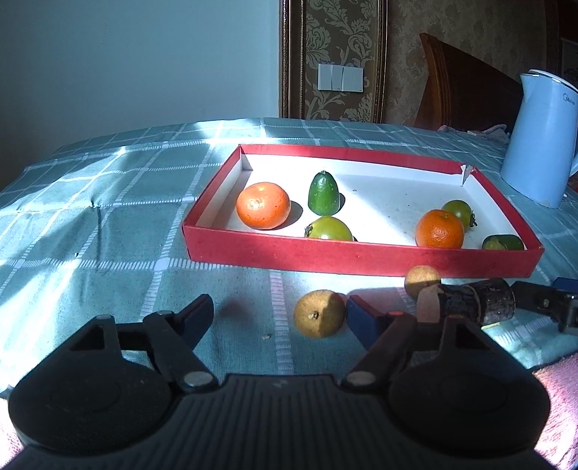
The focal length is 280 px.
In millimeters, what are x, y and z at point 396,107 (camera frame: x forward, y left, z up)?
(998, -445, 519)

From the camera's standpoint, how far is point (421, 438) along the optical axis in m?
0.039

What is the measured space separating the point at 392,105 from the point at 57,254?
45.50 inches

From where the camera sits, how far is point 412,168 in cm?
33.2

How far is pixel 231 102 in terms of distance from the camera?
2.546ft

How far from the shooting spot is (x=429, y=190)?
1.041 ft

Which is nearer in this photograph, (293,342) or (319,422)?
(319,422)

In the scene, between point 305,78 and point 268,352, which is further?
point 305,78

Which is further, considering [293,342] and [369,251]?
[369,251]

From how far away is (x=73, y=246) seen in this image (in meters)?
0.211

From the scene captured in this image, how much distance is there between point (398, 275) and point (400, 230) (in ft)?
0.225

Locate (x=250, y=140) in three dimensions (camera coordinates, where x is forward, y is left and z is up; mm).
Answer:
(466, 66, 166)

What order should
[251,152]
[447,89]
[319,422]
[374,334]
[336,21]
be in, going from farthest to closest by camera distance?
[447,89] > [336,21] > [251,152] > [374,334] > [319,422]

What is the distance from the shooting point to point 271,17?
0.640 metres

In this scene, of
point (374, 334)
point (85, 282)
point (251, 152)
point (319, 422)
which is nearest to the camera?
point (319, 422)

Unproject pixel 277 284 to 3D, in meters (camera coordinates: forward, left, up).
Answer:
(0.192, 0.008, -0.034)

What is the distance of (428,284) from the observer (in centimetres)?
16.4

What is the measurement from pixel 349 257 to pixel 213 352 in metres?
0.106

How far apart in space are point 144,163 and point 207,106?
1.575ft

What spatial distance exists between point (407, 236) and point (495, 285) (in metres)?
0.107

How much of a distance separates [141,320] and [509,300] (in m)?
0.240

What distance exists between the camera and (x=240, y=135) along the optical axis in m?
0.491

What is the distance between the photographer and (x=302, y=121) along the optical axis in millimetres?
591
